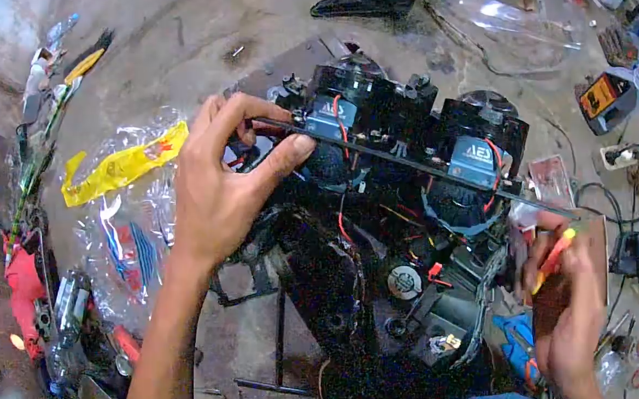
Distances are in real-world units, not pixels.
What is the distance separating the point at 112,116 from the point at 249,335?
738 mm

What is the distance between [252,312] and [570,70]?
0.96 meters

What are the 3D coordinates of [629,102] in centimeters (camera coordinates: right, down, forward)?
(60.8, -20.6, 43.6)

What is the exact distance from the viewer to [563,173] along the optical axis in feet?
1.85

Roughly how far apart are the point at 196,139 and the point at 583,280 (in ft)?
1.06

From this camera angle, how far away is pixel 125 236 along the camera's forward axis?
0.71 meters

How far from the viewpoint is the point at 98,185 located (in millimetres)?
754

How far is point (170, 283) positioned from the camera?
9.89 inches

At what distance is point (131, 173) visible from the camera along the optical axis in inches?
29.61

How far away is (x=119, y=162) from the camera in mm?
765

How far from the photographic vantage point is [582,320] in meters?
0.19

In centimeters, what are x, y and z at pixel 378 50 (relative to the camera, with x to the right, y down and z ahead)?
(12.7, -35.9, 74.3)

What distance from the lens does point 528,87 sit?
0.65 metres

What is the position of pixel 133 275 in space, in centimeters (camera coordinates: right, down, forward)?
(-44.2, 16.9, 68.4)

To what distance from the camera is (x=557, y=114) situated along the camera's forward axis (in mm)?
618
